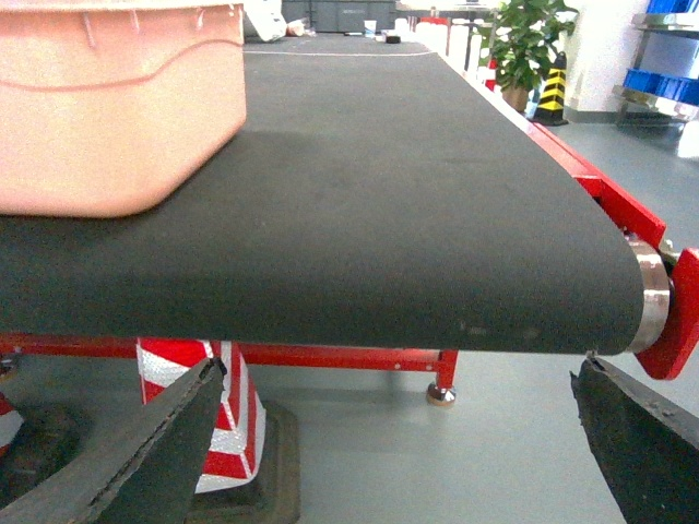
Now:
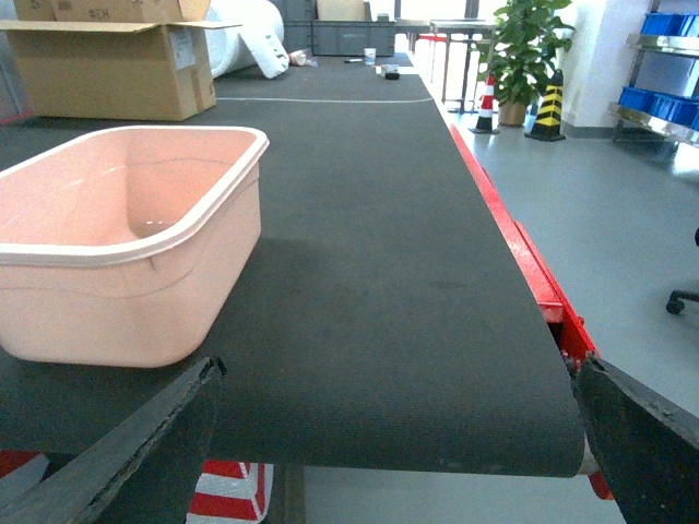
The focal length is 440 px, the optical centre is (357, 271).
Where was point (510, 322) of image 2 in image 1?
[540, 187]
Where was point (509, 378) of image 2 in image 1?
[545, 229]
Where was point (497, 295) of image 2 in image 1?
[521, 169]
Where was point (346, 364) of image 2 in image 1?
[343, 217]
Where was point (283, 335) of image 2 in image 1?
[266, 195]
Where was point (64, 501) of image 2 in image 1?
on the gripper
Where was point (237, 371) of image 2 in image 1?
[207, 223]
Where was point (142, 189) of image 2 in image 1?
hidden
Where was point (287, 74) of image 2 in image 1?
[285, 40]
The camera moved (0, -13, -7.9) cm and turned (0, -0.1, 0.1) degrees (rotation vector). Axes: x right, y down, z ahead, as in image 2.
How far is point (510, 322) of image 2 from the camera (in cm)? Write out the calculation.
In image 1: (540, 187)
Lens distortion: small
With the camera's turn undone = (540, 187) rotated by (0, 0.1, -0.1) degrees = (541, 187)
Parallax in y = 187 - 322 = -135 px
Pixels from centre = 187 - 271 = -84 px
Depth = (focal length * move down - pixels from centre * move ahead) / parallax = (440 * (-13) - (-84) * (-7.9)) / (-135) = (-5720 - 663.6) / (-135) = -6383.6 / (-135) = 47.3 cm
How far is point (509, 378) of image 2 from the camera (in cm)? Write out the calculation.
In image 1: (545, 229)
Lens distortion: small
With the camera's turn undone = (545, 229) rotated by (0, 0.1, -0.1) degrees = (546, 229)
Parallax in y = 229 - 378 = -149 px
Pixels from centre = 229 - 271 = -42 px
Depth = (focal length * move down - pixels from centre * move ahead) / parallax = (440 * (-13) - (-42) * (-7.9)) / (-149) = (-5720 - 331.8) / (-149) = -6051.8 / (-149) = 40.6 cm
